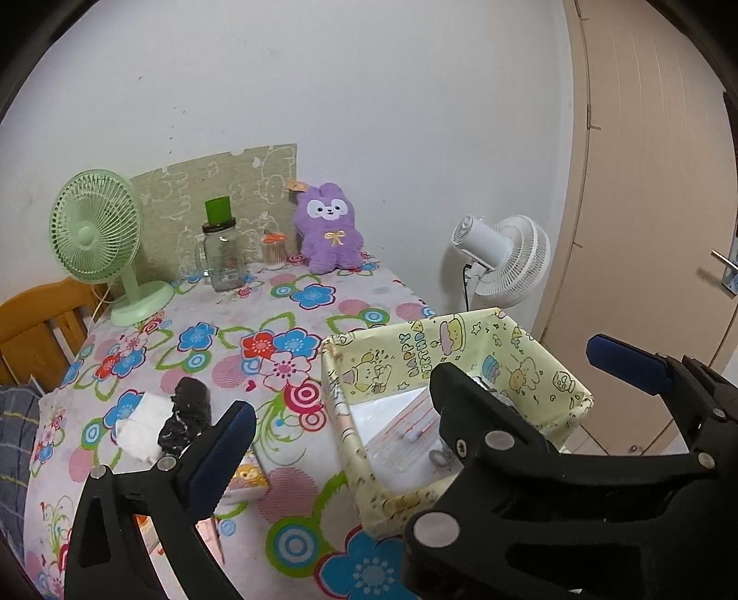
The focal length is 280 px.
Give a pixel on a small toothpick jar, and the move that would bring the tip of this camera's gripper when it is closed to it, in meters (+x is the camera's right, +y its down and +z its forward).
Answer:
(273, 252), offset (-0.216, -0.190, 0.456)

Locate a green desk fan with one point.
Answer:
[99,240]

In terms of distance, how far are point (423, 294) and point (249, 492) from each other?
82.1cm

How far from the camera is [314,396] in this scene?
1.028 ft

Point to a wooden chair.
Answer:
(37,328)

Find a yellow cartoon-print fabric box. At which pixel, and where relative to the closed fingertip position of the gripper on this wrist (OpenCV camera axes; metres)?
(415, 342), offset (0.042, -0.016, 0.138)

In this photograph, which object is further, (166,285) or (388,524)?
(166,285)

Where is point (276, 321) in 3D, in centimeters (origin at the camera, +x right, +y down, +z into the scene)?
(-15.2, -0.2, 43.8)

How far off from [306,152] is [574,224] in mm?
1030

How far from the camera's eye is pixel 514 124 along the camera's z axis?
68.6 centimetres

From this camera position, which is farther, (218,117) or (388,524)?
(218,117)

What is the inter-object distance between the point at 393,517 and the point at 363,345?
0.506 feet

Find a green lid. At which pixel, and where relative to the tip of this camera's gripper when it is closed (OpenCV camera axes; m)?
[218,211], offset (-0.289, -0.246, 0.321)

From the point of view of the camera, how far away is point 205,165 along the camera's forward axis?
1.598 ft

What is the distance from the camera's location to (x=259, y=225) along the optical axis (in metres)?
0.62

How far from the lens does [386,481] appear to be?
0.22m

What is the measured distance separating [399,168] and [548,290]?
892 millimetres

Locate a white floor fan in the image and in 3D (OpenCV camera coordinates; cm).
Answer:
(503, 259), at (36.0, -17.4, 70.7)

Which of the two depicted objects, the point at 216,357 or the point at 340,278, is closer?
the point at 216,357

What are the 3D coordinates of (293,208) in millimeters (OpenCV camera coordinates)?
(-190, -275, 629)

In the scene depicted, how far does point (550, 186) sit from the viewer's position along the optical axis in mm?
872

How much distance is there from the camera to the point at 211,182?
1.686ft

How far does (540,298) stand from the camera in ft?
3.81
